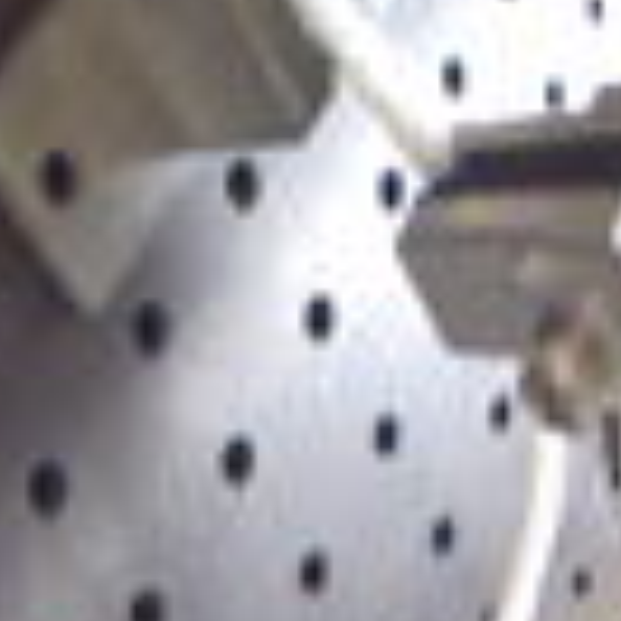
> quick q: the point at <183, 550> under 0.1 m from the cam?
no
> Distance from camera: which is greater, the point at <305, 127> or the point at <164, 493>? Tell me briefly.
The point at <164, 493> is the farther one.
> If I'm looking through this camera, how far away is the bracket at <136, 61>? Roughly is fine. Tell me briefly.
It's roughly 0.14 m from the lens.
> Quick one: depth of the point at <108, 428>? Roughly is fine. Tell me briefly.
Close to 0.15 m.
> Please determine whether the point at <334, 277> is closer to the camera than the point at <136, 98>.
no
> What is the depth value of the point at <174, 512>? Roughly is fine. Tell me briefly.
0.16 m from the camera.
